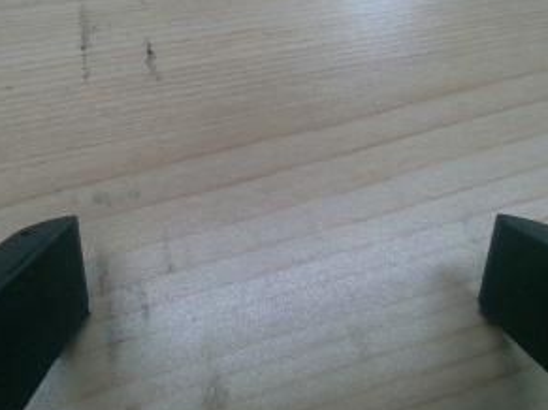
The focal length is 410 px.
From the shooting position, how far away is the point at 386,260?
0.105 m

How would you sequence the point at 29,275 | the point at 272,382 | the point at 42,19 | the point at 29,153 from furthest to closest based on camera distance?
the point at 42,19
the point at 29,153
the point at 272,382
the point at 29,275

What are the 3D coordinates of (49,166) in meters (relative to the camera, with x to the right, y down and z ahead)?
(-0.063, -0.011, 0.110)

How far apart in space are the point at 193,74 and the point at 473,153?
8.7 cm

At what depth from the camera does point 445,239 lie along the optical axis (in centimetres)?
10.9

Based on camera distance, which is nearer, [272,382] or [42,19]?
[272,382]

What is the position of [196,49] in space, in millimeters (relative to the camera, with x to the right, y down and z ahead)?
(-26, -51, 133)

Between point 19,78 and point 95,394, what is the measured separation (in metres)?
0.099

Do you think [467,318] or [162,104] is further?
[162,104]

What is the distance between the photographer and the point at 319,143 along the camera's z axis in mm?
119

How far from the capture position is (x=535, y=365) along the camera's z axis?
0.097 metres

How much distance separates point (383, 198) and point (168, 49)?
83 mm

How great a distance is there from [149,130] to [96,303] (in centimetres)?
5.1

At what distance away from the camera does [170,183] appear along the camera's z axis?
11.1 cm

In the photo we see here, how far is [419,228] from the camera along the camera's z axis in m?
0.110

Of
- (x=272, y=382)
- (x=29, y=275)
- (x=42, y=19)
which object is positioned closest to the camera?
(x=29, y=275)

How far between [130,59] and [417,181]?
0.096 meters

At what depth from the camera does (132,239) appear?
10.3 centimetres

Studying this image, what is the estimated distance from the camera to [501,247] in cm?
8.4

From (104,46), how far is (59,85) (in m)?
0.021

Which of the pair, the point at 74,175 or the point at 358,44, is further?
the point at 358,44

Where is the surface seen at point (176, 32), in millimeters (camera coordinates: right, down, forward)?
(-33, -58, 135)

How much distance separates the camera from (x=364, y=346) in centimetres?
9.6
